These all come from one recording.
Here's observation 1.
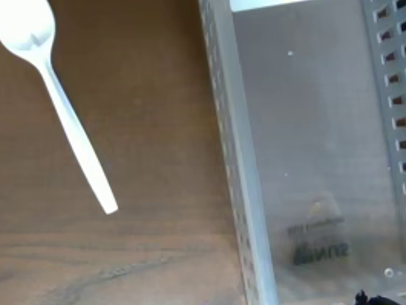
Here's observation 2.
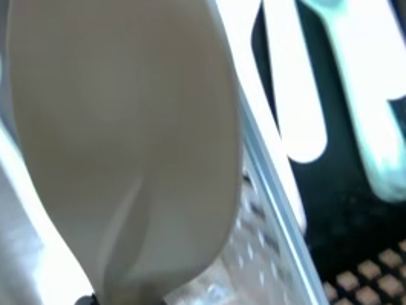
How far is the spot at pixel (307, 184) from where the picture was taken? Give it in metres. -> 0.262
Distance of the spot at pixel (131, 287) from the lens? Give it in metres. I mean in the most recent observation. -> 0.090
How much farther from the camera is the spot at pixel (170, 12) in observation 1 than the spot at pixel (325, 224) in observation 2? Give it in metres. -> 0.052
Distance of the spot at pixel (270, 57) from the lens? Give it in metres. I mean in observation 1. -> 0.329
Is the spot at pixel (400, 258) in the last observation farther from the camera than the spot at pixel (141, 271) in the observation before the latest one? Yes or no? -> No.
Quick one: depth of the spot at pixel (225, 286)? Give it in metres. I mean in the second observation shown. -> 0.263
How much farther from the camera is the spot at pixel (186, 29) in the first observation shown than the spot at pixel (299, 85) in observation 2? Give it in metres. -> 0.075
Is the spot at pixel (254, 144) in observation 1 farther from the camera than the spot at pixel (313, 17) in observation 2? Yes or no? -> Yes.
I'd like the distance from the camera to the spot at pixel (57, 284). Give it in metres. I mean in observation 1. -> 0.301
